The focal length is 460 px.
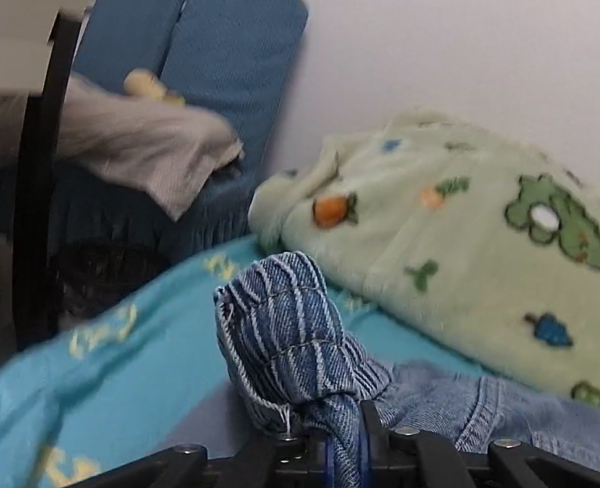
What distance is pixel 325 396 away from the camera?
0.117 metres

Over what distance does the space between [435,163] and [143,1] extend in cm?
94.1

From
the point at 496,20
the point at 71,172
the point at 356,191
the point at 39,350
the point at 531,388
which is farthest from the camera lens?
the point at 496,20

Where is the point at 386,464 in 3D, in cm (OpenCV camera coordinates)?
(1.7, 4.5, 8.6)

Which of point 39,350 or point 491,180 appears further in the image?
point 491,180

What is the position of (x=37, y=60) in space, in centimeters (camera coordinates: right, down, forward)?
(-34.3, -24.7, 49.5)

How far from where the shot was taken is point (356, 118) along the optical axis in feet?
3.517

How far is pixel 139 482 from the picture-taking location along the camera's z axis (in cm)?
7.4

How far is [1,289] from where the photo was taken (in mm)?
1025

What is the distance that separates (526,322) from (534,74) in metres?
0.756

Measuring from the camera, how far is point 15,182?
0.805 metres

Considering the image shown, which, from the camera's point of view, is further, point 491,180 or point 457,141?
point 457,141

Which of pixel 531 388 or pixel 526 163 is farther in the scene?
pixel 526 163

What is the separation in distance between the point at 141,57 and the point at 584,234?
1.051 meters

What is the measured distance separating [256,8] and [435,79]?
0.464 m

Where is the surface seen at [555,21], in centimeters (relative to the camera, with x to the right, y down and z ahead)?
(58.3, -55.5, 88.4)

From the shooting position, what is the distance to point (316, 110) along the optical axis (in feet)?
3.601

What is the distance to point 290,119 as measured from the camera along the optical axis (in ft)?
3.679

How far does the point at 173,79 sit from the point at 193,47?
0.302 ft

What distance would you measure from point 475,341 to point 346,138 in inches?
16.42

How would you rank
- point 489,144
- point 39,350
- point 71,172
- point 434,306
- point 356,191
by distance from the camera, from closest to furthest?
point 39,350 < point 434,306 < point 356,191 < point 489,144 < point 71,172

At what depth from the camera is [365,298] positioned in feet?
1.624

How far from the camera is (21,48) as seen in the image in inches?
18.29
